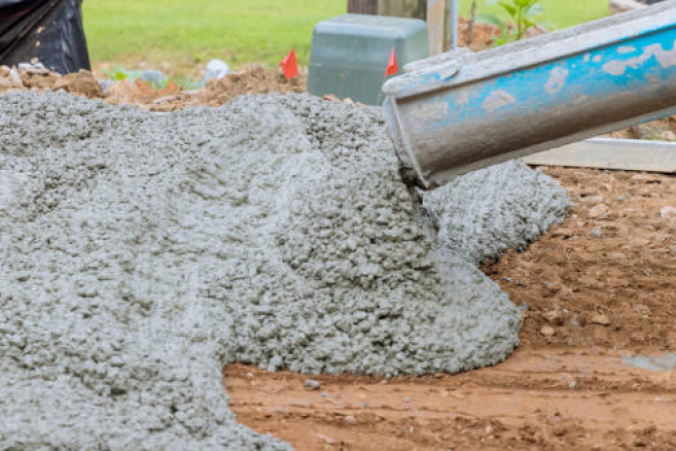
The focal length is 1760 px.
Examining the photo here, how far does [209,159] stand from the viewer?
664cm

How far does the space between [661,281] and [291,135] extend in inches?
60.3

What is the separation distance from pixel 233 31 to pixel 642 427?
423 inches

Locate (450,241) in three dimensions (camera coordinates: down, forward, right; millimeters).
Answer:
(61, 6743, 430)

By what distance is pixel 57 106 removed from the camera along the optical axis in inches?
299

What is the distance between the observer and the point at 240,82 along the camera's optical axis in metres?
10.0

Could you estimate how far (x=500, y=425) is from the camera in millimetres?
4914

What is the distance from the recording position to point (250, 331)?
18.0ft

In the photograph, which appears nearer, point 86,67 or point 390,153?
point 390,153

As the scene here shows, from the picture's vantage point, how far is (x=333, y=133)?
7.07 m

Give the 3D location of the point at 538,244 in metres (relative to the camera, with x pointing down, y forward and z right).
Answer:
(0.08, 7.15, 0.82)

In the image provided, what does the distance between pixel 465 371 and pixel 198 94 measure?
457cm

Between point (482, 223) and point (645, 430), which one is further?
point (482, 223)

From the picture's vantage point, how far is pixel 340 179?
241 inches

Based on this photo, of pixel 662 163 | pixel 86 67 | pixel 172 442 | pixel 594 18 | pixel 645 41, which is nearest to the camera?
pixel 172 442

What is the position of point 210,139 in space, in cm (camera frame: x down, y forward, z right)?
(-33, 679, -49)

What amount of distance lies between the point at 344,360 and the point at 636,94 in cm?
121

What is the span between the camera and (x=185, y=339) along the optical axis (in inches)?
207

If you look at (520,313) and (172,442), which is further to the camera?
(520,313)

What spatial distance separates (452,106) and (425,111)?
0.09m

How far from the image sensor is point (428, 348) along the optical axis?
5517 millimetres

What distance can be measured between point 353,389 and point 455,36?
5834 mm

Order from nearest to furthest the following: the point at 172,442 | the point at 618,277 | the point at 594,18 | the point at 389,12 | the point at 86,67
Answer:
the point at 172,442, the point at 618,277, the point at 389,12, the point at 86,67, the point at 594,18
